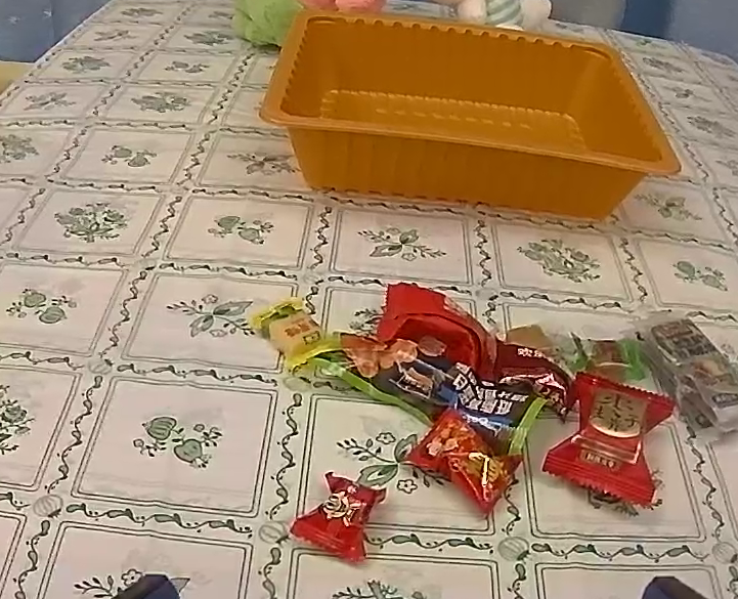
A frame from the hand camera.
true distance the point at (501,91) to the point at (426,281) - 26.4cm.
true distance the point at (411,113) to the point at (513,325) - 26.2cm.
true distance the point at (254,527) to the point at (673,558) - 18.5cm.
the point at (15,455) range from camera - 32.6cm.
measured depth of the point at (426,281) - 45.2cm.
